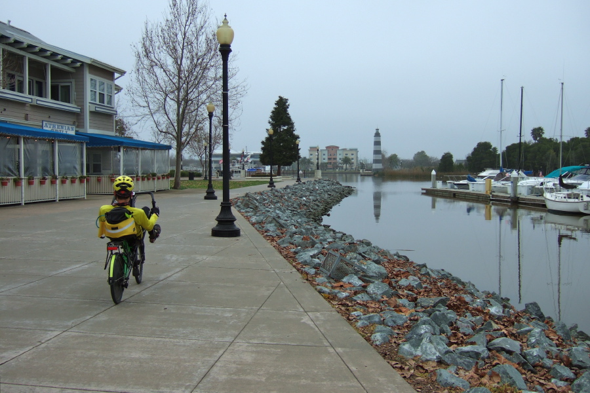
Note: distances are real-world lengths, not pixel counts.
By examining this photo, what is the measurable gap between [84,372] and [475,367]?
3.51 meters

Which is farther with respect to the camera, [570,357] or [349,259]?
[349,259]

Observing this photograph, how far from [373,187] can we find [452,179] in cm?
1549

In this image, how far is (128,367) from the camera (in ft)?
13.3

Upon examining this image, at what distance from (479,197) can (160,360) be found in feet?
140

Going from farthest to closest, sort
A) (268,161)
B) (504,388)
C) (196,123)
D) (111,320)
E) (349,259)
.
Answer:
1. (268,161)
2. (196,123)
3. (349,259)
4. (111,320)
5. (504,388)

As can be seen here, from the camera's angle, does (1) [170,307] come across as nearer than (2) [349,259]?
Yes

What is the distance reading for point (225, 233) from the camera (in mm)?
11609

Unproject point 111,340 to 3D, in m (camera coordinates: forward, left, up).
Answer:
(4.70, 1.78, -1.40)

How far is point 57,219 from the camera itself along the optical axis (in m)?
14.1

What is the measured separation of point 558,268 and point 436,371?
11.9 metres

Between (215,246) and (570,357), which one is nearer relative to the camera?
(570,357)

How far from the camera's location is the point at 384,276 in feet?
28.7

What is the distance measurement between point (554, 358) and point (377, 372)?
2610 millimetres

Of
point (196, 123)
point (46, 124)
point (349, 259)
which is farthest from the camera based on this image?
point (196, 123)

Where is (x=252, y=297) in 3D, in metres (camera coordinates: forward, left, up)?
(6.47, 0.57, -1.36)

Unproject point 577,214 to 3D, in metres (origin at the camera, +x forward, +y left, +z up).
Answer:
(29.22, -17.09, -1.09)

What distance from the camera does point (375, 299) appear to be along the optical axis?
6977 mm

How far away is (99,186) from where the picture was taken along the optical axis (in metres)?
25.7

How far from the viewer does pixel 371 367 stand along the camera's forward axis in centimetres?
430

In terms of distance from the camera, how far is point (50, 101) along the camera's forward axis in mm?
23609

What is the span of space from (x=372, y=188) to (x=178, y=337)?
176 feet

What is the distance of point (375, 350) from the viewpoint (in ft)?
15.8
